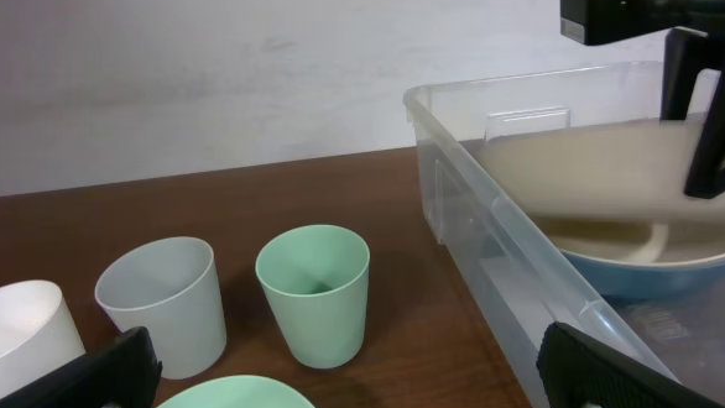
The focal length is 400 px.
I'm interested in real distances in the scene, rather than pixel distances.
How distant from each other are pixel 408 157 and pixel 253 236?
26.8cm

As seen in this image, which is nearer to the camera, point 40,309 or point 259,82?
point 40,309

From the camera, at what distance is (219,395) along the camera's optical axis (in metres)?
0.233

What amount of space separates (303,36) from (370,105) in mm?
136

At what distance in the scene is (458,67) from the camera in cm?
59.2

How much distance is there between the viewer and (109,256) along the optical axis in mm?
440

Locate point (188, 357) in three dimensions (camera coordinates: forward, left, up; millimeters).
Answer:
(276, 122, -108)

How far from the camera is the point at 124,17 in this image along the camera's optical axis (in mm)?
510

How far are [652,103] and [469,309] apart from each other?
0.309 meters

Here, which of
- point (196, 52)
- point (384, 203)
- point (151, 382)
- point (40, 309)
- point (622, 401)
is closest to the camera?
point (622, 401)

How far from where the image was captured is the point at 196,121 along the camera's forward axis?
0.584 metres

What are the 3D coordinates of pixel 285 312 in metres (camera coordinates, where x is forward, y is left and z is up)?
(0.253, 0.049, -0.069)

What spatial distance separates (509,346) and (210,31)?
513 millimetres

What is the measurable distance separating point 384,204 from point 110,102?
16.34 inches

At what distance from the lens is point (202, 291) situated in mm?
263

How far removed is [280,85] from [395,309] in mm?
379

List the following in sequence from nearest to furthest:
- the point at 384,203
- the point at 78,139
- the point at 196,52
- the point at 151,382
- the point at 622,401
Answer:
the point at 622,401
the point at 151,382
the point at 384,203
the point at 196,52
the point at 78,139

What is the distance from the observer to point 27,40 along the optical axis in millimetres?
509

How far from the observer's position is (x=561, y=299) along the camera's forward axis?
15.8cm

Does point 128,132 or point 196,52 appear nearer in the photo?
point 196,52

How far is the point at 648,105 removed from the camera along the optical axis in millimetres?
432

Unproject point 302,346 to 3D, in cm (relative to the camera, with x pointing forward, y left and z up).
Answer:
(27.3, 4.1, -9.8)

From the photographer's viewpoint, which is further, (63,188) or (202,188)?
(63,188)
